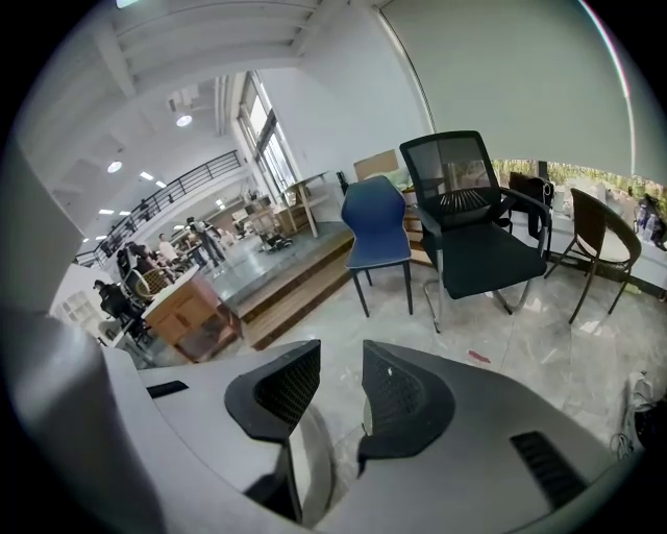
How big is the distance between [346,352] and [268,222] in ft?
9.92

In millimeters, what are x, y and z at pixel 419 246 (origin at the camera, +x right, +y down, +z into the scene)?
(694, -168, 1301)

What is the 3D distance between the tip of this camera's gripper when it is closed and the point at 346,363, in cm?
90.3

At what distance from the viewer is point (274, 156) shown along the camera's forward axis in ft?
12.31

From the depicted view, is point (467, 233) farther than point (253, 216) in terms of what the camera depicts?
No

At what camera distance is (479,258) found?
54.6 centimetres

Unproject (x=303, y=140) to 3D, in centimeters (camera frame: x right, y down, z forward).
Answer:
(-60.3, -204.4, 213.3)

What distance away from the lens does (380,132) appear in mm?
1277

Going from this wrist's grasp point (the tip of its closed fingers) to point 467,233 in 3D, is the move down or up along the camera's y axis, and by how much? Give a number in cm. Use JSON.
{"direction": "up", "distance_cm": 22.7}

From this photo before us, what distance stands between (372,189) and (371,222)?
0.23m

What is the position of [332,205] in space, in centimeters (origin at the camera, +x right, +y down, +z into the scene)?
(-11.9, -91.1, 231.0)

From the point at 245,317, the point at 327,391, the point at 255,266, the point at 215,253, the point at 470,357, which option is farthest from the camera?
the point at 215,253

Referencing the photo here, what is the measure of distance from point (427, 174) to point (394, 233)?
17.04 inches

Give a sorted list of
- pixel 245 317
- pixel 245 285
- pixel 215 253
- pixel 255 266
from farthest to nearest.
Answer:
pixel 215 253, pixel 255 266, pixel 245 285, pixel 245 317

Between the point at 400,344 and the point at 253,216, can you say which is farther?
the point at 253,216

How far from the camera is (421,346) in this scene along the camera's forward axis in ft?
2.49

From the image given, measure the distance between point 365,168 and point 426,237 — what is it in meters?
1.32

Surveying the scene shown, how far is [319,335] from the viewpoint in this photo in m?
1.09

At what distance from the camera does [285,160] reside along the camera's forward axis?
11.229 ft

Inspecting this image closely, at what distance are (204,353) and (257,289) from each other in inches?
33.64

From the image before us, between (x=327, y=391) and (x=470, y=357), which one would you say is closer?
(x=470, y=357)

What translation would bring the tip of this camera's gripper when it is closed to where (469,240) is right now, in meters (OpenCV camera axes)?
(0.648, -0.179, 0.546)

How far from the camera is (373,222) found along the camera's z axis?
105.8 centimetres

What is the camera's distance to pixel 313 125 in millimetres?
1804

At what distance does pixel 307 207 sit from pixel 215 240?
3.00 metres

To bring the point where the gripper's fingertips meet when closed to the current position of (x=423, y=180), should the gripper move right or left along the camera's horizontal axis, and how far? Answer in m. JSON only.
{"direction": "right", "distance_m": 0.431}

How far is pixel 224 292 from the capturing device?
5.469ft
